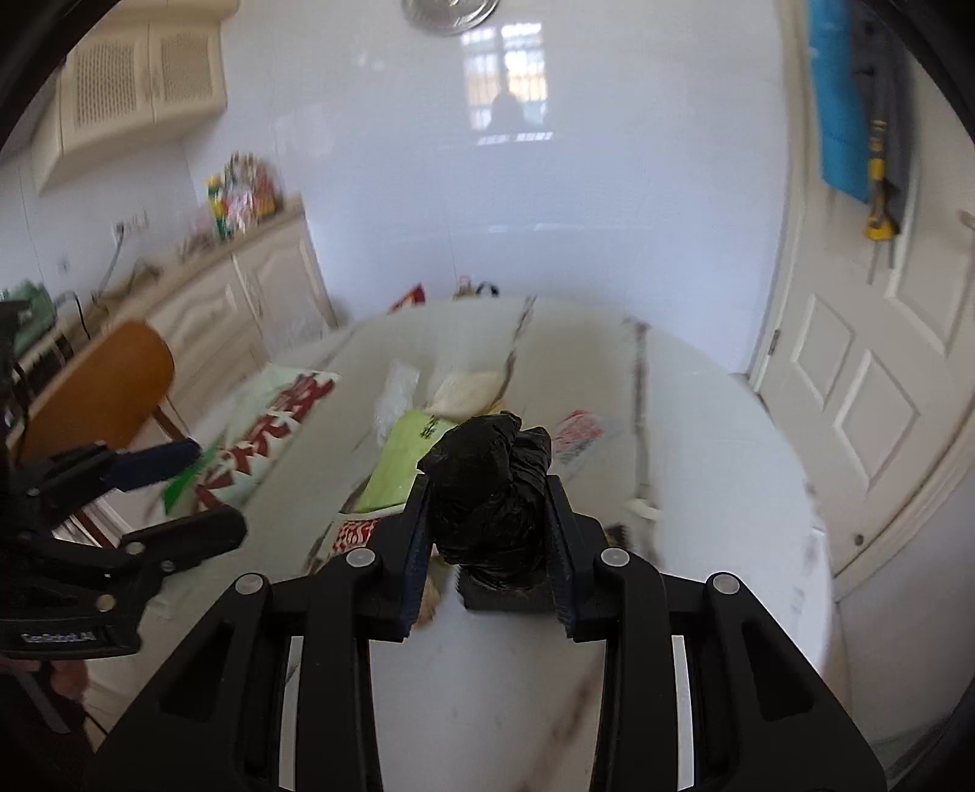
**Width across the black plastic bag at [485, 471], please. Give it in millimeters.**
33 mm

